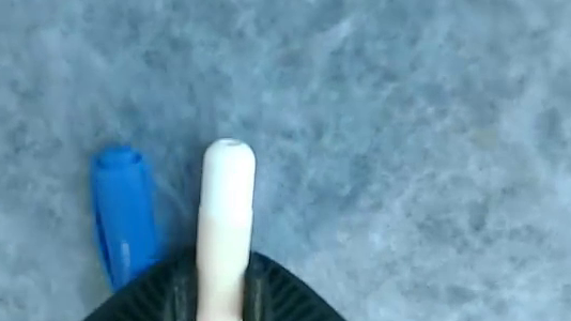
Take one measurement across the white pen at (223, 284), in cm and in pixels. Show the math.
True size ≈ 1.1 cm
Edges: (198, 283), (242, 286)
Size in the image = √((242 - 198)² + (286 - 283)²) = 44 px
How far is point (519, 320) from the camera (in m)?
0.13
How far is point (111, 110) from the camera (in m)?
0.11
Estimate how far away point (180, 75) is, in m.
0.10
